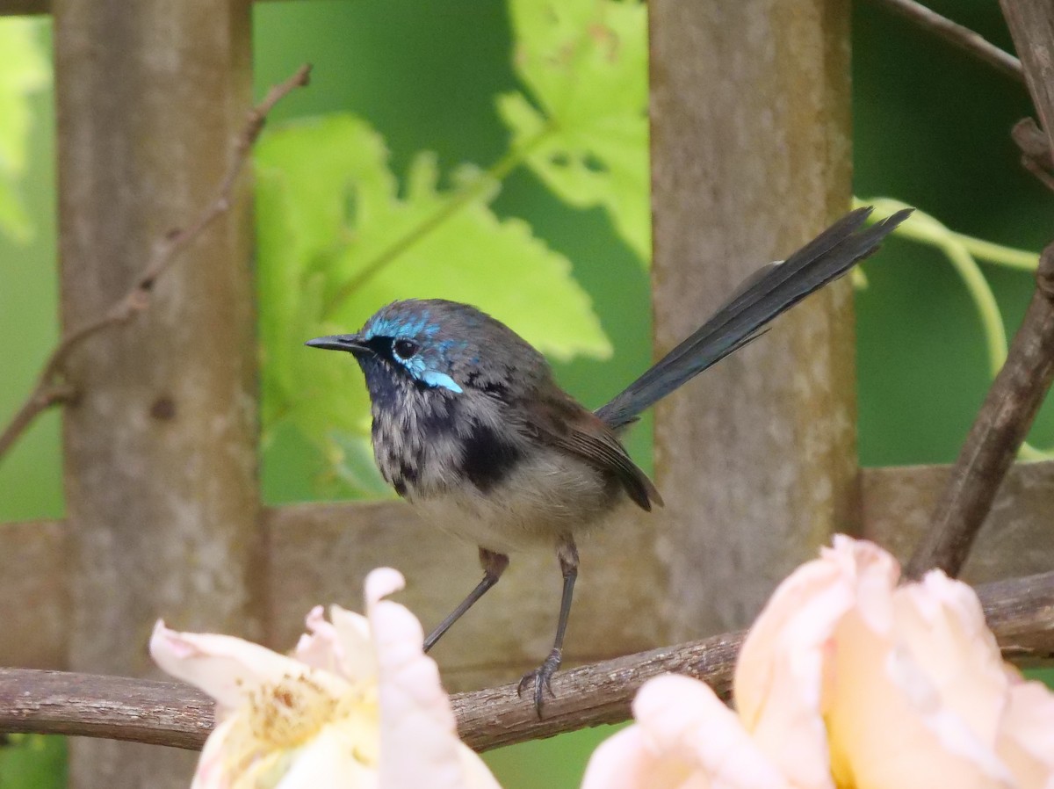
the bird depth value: 30.8 cm.
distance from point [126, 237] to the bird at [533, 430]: 7.4 cm.
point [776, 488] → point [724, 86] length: 6.2 cm.
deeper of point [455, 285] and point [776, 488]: Point [455, 285].
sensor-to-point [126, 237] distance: 31.0 cm.
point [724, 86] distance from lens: 28.9 cm.
